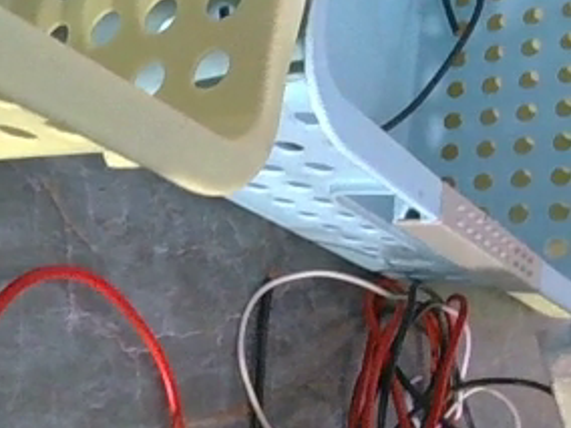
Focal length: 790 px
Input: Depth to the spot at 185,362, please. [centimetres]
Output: Approx. 24.4 centimetres
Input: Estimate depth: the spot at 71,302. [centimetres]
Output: Approx. 20.7 centimetres
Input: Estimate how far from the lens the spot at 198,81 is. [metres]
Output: Approx. 0.155 metres
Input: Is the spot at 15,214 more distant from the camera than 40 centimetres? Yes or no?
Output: No
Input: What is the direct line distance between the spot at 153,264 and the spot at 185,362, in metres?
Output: Approx. 0.034 metres
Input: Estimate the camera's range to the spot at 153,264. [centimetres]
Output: Approx. 23.5 centimetres
